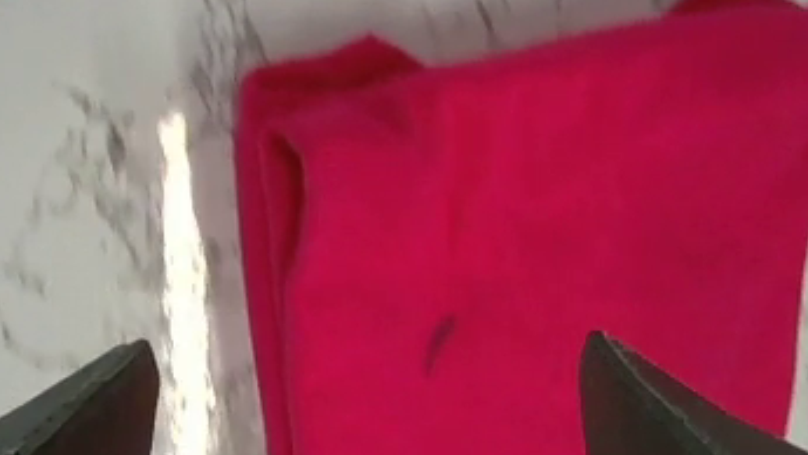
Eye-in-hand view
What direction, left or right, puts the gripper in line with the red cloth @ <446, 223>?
right
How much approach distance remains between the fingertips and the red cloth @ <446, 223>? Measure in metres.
0.088 metres
